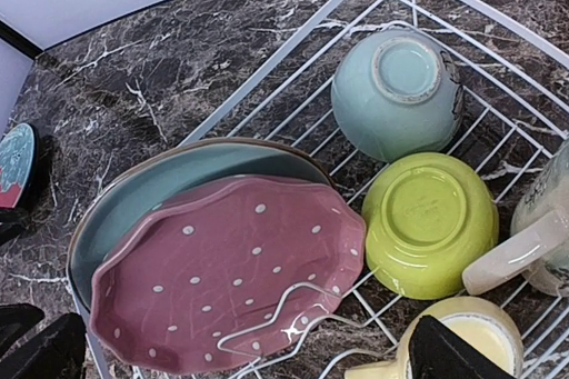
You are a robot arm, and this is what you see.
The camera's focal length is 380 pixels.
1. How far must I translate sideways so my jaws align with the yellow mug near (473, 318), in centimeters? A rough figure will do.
11 centimeters right
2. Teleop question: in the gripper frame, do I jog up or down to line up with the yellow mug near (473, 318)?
down
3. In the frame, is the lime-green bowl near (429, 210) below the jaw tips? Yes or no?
no
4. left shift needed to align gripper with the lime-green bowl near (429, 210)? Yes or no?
no
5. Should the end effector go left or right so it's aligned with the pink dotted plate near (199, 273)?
left
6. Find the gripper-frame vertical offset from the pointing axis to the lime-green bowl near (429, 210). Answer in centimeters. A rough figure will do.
5 centimeters down
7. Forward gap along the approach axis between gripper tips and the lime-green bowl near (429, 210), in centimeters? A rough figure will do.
about 13 centimeters
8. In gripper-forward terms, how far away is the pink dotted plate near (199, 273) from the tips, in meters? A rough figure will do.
about 0.10 meters
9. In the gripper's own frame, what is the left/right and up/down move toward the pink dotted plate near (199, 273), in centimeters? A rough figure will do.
3 centimeters left, 7 centimeters down
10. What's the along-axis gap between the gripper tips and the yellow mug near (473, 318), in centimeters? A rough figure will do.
about 4 centimeters
